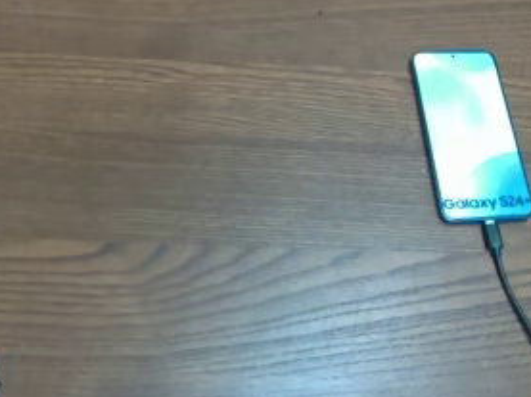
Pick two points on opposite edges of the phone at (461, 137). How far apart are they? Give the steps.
Real size ≈ 7.6 cm
Opposite edges: (425, 145), (512, 128)
Apparent size = sqrt((512 - 425)^2 + (145 - 128)^2) = 89 px
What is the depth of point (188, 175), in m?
0.475
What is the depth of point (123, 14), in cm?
53.3
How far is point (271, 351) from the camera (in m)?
0.425
